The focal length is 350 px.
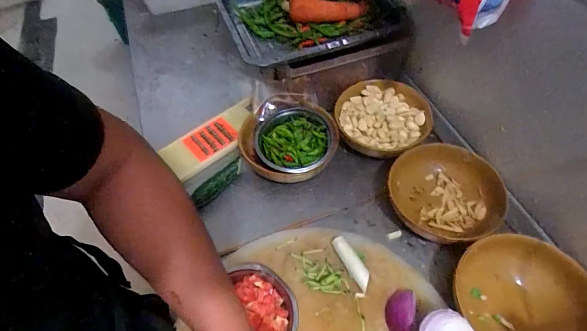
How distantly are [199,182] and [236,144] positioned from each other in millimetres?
110

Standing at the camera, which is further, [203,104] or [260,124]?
[203,104]

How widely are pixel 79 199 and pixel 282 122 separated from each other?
0.41 meters

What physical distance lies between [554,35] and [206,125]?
0.64m

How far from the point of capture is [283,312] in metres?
0.50

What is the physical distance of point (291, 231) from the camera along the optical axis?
60.2 cm

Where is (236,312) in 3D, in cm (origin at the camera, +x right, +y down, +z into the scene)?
(-5.8, 14.8, 35.0)

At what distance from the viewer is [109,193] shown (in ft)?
1.13

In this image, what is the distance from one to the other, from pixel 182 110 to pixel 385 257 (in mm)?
544

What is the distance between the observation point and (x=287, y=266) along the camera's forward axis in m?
0.57

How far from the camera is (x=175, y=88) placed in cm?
83.1

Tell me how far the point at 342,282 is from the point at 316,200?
16.2 centimetres

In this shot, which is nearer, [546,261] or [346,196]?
[546,261]

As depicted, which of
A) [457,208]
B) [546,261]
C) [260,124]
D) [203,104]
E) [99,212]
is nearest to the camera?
[99,212]

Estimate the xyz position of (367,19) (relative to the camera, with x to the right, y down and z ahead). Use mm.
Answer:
(146, -289, 684)

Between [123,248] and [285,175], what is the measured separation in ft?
1.04

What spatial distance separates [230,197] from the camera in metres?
0.66

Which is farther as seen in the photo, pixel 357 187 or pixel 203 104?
pixel 203 104

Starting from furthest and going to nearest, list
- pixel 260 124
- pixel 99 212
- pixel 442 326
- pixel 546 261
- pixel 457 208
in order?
pixel 260 124 → pixel 457 208 → pixel 546 261 → pixel 442 326 → pixel 99 212

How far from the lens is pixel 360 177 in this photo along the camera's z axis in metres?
0.66

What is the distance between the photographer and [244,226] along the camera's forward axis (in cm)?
63.8

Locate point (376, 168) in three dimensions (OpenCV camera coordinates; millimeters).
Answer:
(161, 5, 670)

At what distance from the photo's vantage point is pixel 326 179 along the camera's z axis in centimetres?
66.3
